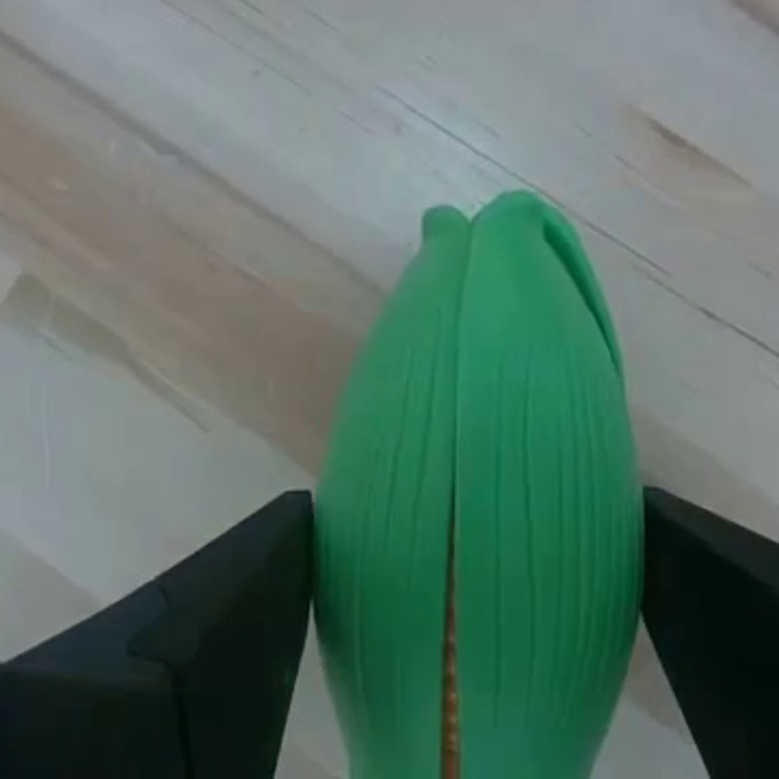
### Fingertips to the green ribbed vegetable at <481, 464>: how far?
2.8 centimetres.

